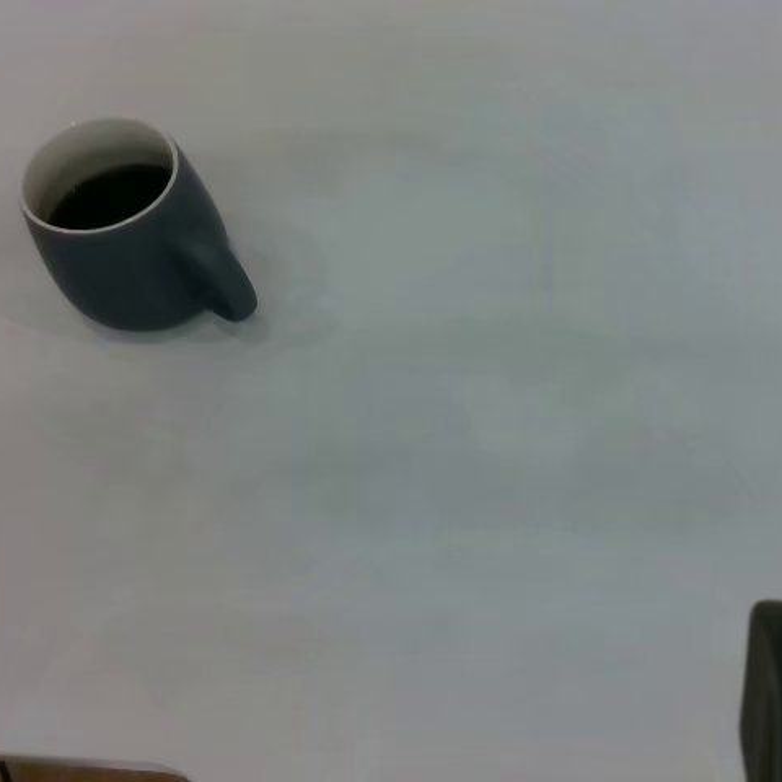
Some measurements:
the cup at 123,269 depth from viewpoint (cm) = 51.7
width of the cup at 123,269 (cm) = 9.2
